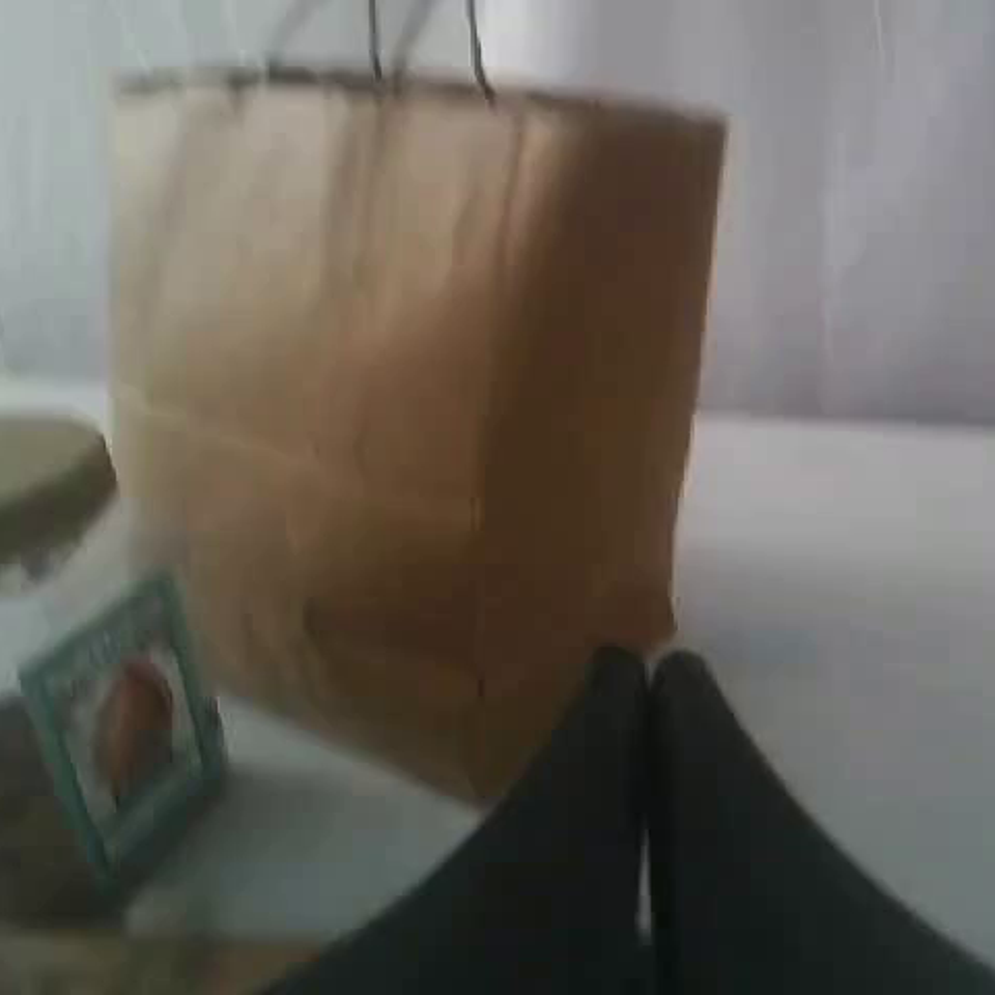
Query: Grasp planning: width of the bag at [403, 394]?
Result: around 10.1 in
Query: Camera distance of the jar at [34, 461]?
Result: around 11.3 in
